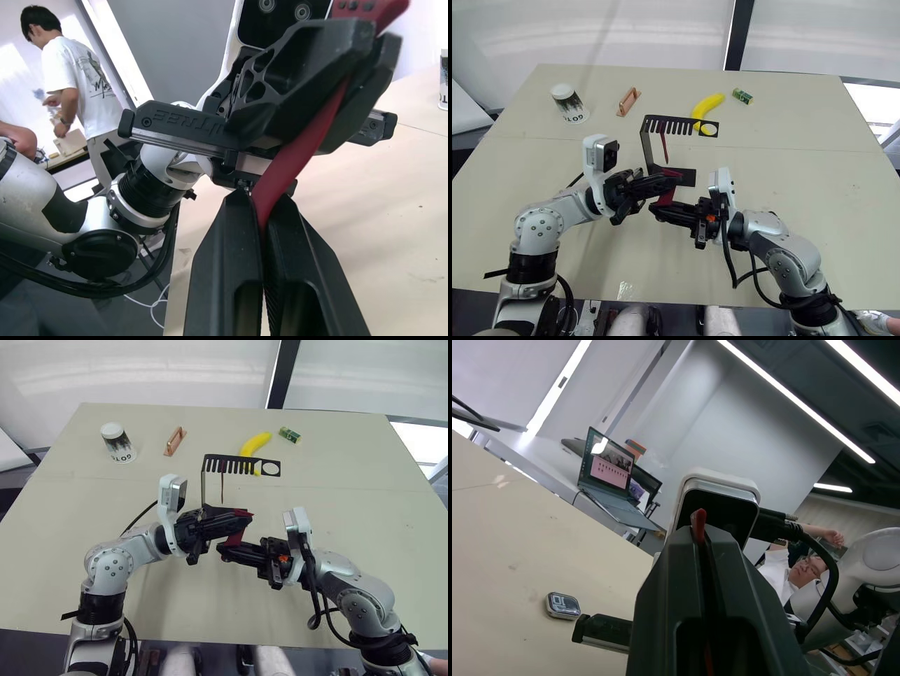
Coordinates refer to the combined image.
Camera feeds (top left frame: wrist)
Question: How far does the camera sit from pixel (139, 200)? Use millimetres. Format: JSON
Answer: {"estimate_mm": 249}

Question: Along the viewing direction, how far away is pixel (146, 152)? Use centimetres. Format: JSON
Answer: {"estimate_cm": 23.4}

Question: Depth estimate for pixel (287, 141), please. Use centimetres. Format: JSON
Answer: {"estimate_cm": 7.1}

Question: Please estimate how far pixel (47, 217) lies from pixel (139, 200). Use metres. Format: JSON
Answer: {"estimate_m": 0.078}

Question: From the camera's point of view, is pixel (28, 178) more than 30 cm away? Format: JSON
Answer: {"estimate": false}

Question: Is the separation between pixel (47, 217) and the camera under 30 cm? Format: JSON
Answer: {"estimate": true}

